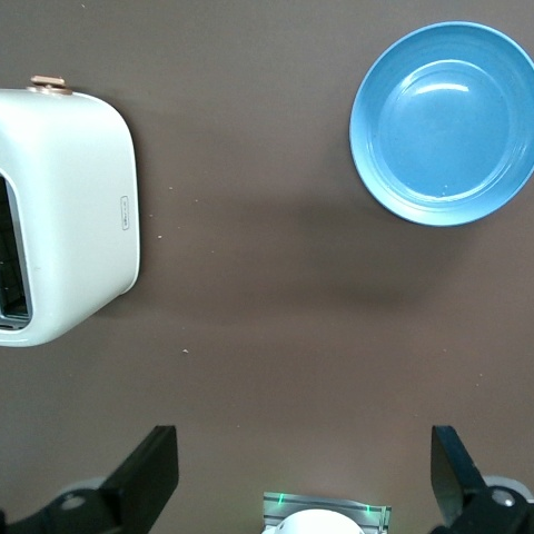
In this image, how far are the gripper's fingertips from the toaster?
0.320 m.
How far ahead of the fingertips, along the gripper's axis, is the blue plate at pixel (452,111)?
0.303 m.
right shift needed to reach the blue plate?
Yes.
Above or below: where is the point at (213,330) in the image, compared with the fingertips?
Above.
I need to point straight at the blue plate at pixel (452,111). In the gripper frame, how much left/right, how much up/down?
0.134 m to the right, then 0.203 m up.
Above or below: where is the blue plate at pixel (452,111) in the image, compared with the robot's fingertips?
Above.
